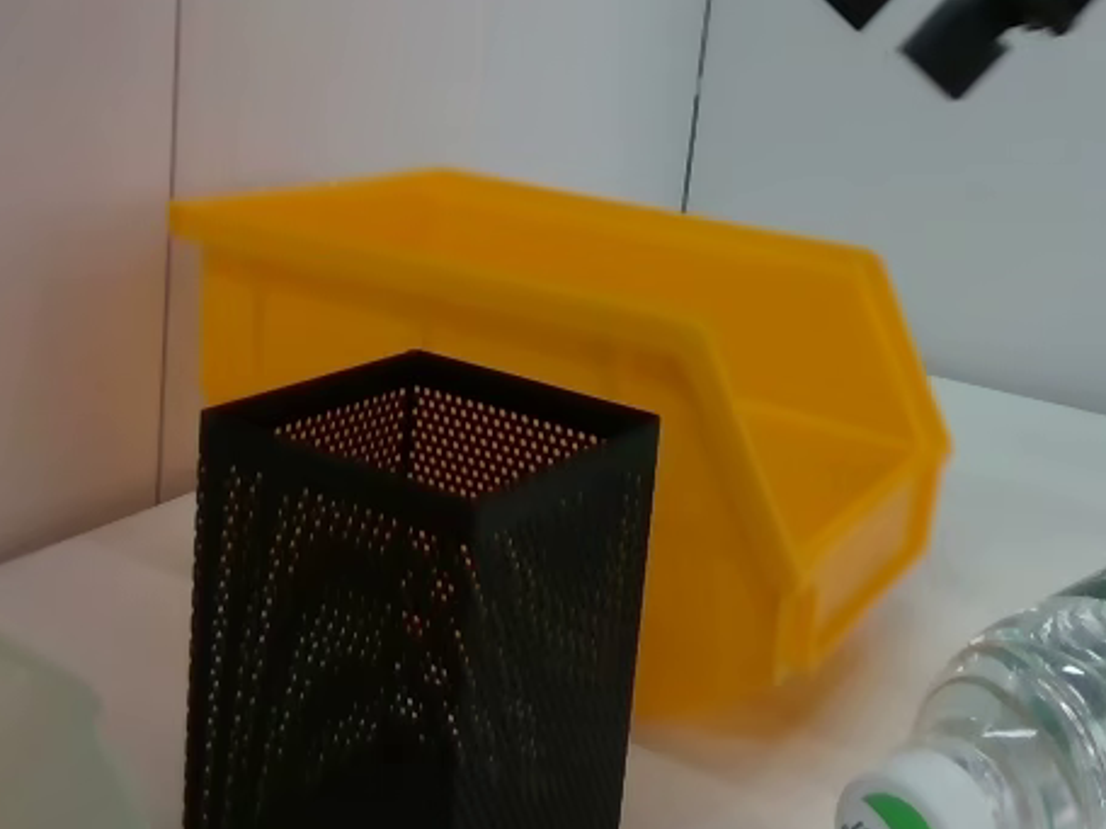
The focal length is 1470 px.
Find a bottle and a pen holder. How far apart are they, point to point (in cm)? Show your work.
Bottle: at (1087, 713), depth: about 35.5 cm
Pen holder: at (425, 524), depth: about 27.4 cm
Offset in the image plane: about 15.8 cm
Depth offset = 35.5 - 27.4 = 8.1 cm
Total distance = sqrt(offset in the image plane^2 + depth offset^2) = sqrt(15.8^2 + 8.1^2) = 17.8 cm
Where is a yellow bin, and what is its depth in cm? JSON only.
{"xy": [765, 342], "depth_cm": 49.9}
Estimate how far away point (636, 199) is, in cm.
82.2
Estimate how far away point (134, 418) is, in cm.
52.3
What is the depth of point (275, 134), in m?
0.555
